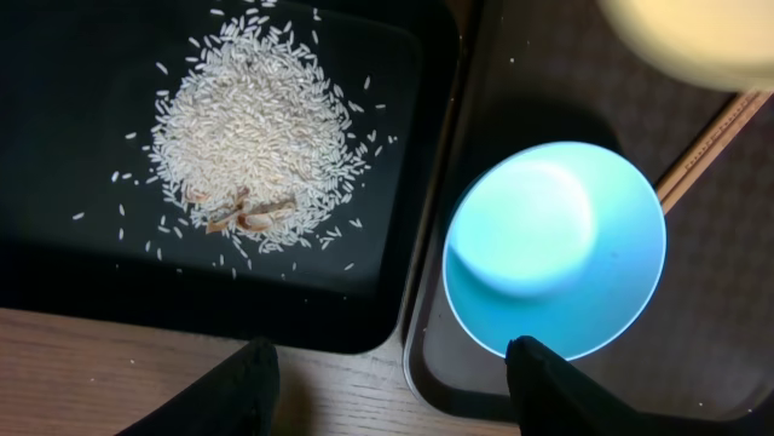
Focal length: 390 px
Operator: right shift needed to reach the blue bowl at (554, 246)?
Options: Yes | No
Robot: Yes
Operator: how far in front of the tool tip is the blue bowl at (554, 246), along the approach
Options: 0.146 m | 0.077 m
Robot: 0.146 m
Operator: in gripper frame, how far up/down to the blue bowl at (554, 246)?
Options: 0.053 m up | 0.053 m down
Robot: 0.053 m down
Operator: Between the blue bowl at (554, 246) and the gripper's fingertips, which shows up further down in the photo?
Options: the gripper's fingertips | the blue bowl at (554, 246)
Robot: the gripper's fingertips
